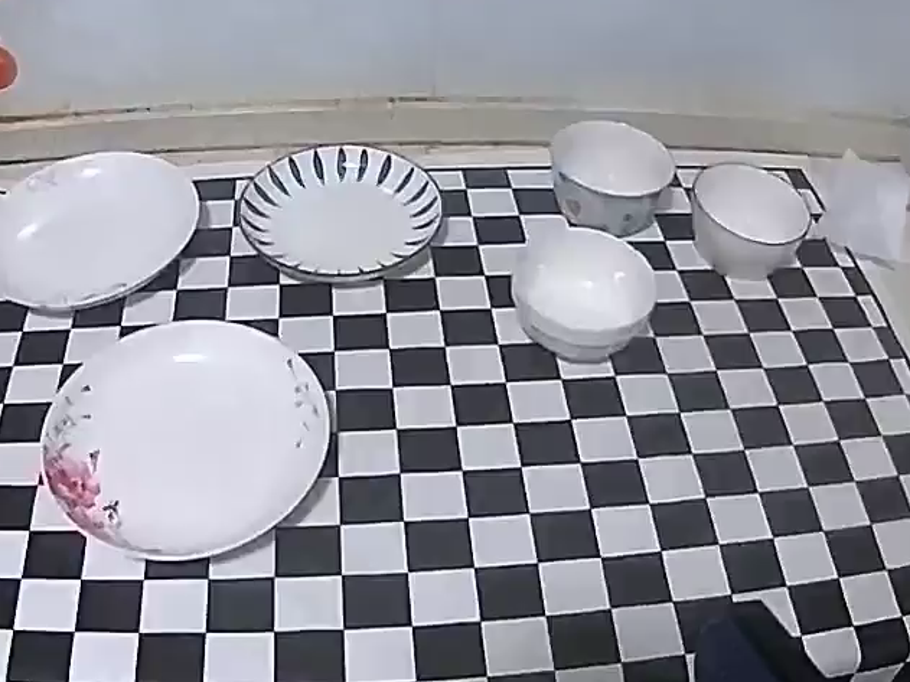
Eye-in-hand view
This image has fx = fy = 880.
> Which has the narrower real-world width, the crumpled tissue or the flowered white plate at (188, 439)?
the crumpled tissue
> With the rimmed bowl at (753, 218) as the goal, is the required motion of the checkered cloth at (469, 525) to the left or to the right in the image?
right
> To move the patterned back bowl at (613, 175) onto the spot where the flowered white plate at (188, 439) is, which way and how far in camera left/right, up/down and forward/back?
left 34.0 cm, down 21.0 cm, back 12.7 cm
> Would a person carrying the patterned back bowl at (613, 175) over to the crumpled tissue have to move it toward the right or the left side of the photo?
right
> With the checkered cloth at (469, 525) as the goal, is the required motion of the plain white plate at (87, 229) to the left or to the right in the image?
right
> I need the crumpled tissue at the striped plate at (342, 215). Do I move it left or right in the picture?
left
